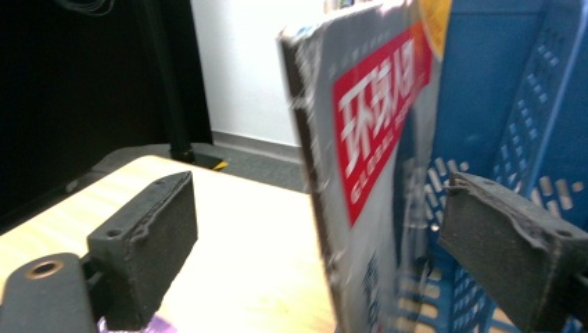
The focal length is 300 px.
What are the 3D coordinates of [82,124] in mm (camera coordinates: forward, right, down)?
(1382, -971, -199)

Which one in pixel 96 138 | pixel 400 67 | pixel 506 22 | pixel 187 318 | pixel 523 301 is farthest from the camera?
pixel 96 138

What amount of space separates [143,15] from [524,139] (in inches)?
58.79

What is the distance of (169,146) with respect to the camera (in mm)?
1626

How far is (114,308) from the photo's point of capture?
6.5 cm

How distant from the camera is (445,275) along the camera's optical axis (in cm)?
32.3

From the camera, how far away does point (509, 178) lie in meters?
0.20

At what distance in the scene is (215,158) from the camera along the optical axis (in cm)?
173.8

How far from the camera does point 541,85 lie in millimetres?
175

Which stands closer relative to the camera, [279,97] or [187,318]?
[187,318]

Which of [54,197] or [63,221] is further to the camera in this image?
[54,197]

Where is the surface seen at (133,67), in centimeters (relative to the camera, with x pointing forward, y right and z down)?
(144.9, -76.7, -48.4)

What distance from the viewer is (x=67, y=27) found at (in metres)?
1.19

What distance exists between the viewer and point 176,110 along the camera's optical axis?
1514 mm

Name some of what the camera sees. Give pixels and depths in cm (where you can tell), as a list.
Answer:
- magazine (368, 151)
- rack (498, 89): 23.3 cm

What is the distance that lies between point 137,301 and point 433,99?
251 mm

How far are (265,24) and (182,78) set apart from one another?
47.8cm

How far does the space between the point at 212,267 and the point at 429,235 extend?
0.811ft
